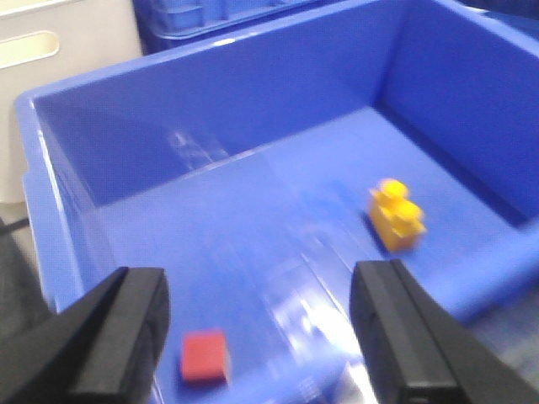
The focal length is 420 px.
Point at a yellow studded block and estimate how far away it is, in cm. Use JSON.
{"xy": [394, 217], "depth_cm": 41.5}
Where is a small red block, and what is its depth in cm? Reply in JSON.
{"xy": [205, 355], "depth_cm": 34.5}
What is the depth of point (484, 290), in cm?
27.0
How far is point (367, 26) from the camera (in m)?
0.512
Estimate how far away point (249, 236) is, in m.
0.463
